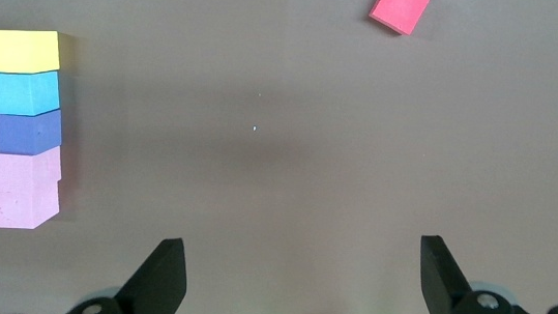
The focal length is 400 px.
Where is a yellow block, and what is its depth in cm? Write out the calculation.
Location: (24, 52)
Edge pixels: (27, 31), (27, 73)
Span in pixels = 73 - 31 = 42 px
Actual span ≈ 6.0 cm
Depth = focal length * actual span / span in pixels = 400 * 6.0 / 42 = 57.1 cm
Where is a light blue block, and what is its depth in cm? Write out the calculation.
Location: (22, 93)
Edge pixels: (27, 74), (28, 115)
Span in pixels = sqrt((28 - 27)^2 + (115 - 74)^2) = 41 px
Actual span ≈ 6.1 cm
Depth = focal length * actual span / span in pixels = 400 * 6.1 / 41 = 59.5 cm
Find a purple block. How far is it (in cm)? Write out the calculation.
Location: (22, 135)
Edge pixels: (27, 116), (29, 154)
Span in pixels = sqrt((29 - 27)^2 + (154 - 116)^2) = 38 px
Actual span ≈ 5.8 cm
Depth = focal length * actual span / span in pixels = 400 * 5.8 / 38 = 61.1 cm
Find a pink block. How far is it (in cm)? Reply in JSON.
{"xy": [400, 7], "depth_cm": 55.6}
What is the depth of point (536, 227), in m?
0.668
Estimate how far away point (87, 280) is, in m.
0.695
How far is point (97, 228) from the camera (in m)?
0.678
